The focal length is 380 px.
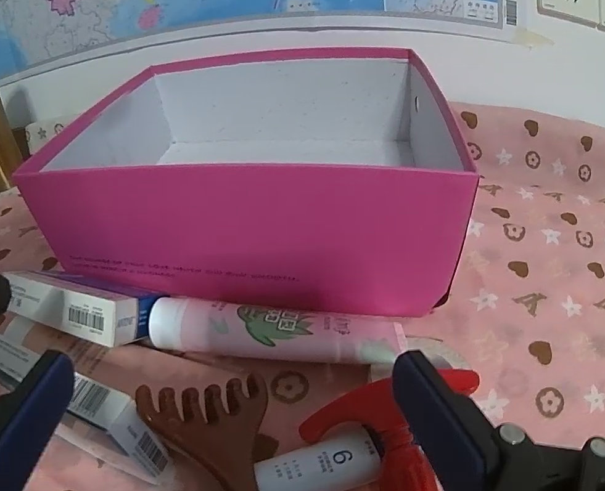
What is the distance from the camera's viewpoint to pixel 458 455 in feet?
0.24

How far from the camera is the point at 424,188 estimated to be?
0.17 meters

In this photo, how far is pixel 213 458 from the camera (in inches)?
5.35

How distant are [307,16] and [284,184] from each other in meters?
0.28

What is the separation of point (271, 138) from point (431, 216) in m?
0.28

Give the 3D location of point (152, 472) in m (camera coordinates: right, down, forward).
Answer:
(-0.066, 0.108, 0.145)

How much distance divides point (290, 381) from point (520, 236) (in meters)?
0.22

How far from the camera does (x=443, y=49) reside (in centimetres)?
35.1

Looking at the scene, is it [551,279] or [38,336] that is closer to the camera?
[38,336]

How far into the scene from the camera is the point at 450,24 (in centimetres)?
33.2

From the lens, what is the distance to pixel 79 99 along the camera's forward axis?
465 mm

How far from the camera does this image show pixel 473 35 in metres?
0.33

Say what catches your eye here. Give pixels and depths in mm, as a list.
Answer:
- brown wooden comb (240,453): 141 mm
- empty pink box (253,237): 206 mm
- small white bottle (321,468): 147 mm
- pink tube (277,332): 196 mm
- white medicine carton (74,308): 182 mm

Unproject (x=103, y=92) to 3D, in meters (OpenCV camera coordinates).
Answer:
(-0.273, -0.221, 0.453)

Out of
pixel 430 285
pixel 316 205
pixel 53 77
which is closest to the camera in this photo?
pixel 316 205

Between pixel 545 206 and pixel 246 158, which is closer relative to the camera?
pixel 545 206

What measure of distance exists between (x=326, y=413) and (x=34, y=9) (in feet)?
2.02

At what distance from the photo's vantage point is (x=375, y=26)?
13.84 inches
